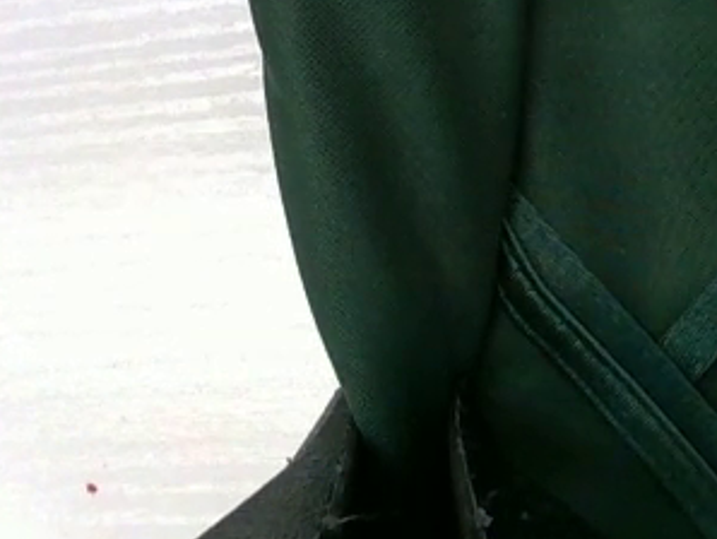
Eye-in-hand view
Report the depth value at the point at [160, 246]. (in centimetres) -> 15.9 cm
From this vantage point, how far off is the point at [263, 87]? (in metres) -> 0.140 m
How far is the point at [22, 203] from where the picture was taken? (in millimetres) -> 163 mm
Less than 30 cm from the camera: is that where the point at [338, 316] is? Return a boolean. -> true
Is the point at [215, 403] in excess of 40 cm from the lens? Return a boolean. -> false
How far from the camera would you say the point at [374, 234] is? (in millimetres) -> 131 mm
